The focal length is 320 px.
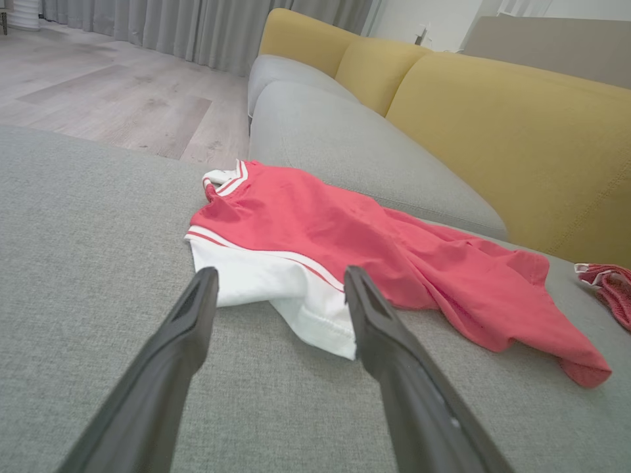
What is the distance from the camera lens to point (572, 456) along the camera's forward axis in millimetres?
211

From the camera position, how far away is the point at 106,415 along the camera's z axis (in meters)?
0.05

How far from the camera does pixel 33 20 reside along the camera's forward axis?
2.21m

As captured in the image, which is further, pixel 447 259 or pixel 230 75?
pixel 230 75

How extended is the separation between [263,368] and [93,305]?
0.10 m

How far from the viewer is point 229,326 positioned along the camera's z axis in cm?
19.3

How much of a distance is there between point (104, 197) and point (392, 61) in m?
1.74

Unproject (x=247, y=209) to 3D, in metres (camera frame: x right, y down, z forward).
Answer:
(-0.063, -0.025, 0.296)

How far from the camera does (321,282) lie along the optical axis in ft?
0.69

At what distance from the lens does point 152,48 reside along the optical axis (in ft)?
10.04

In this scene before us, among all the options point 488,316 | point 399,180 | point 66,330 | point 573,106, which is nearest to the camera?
point 66,330

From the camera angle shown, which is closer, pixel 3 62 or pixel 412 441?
pixel 412 441

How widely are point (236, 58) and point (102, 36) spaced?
1276 mm

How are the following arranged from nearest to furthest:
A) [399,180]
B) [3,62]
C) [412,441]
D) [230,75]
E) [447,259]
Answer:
[412,441]
[447,259]
[399,180]
[3,62]
[230,75]

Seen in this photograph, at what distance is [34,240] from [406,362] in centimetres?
24.2

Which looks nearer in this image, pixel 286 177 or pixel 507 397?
pixel 507 397

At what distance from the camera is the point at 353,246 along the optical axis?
0.27m

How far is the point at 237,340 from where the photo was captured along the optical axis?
0.615 ft

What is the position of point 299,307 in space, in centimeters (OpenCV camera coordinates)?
(-1.0, 4.4, 19.9)

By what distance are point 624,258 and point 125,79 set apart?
2436mm

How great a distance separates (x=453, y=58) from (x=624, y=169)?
2.788ft

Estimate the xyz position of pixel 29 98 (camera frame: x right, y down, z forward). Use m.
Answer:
(-1.223, -0.603, 1.241)

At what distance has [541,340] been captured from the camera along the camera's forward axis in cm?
25.2
